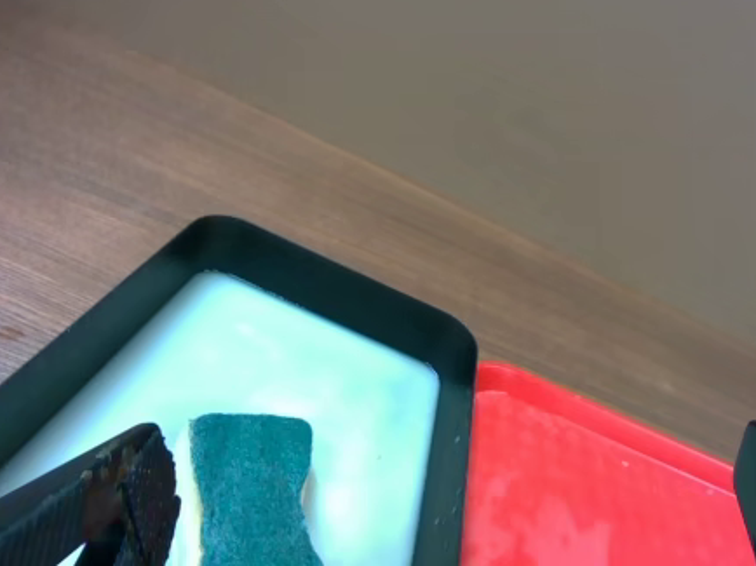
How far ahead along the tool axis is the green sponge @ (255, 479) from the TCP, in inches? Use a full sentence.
The axial distance from the jaws to the green sponge @ (255, 479) is 3.9in.
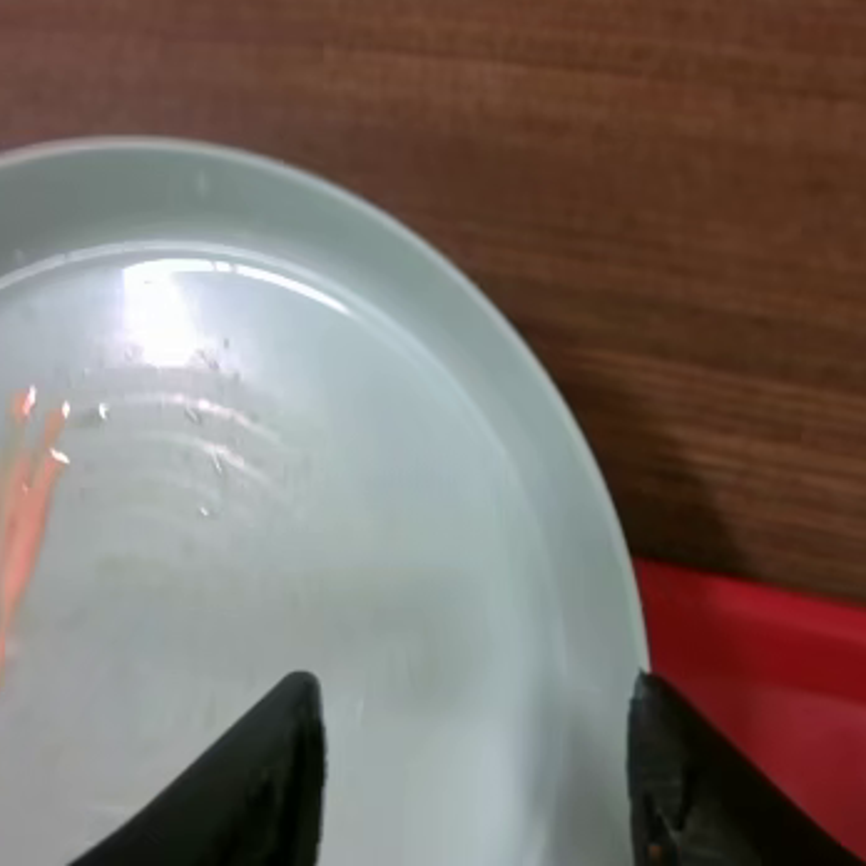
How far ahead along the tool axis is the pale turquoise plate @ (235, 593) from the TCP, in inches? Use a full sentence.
The axial distance from the jaws to the pale turquoise plate @ (235, 593) is 2.0in.
